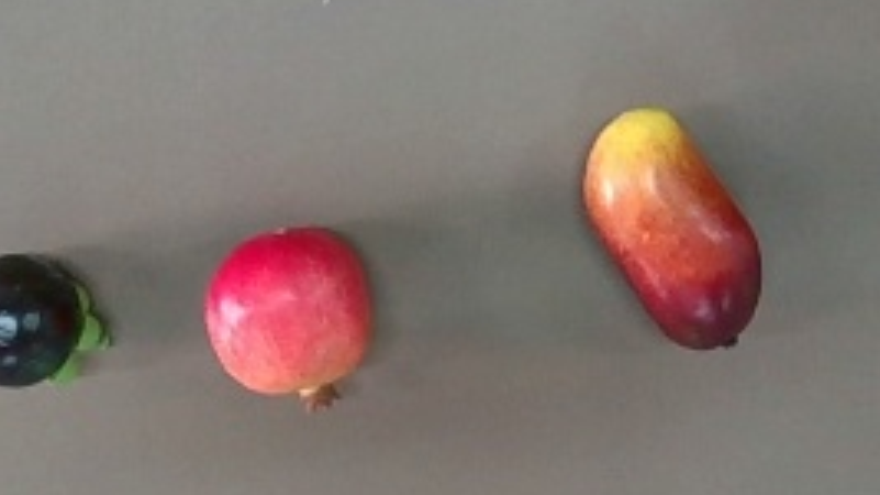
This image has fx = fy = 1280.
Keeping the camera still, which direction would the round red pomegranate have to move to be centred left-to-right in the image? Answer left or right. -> right
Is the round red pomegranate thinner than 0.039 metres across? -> No.
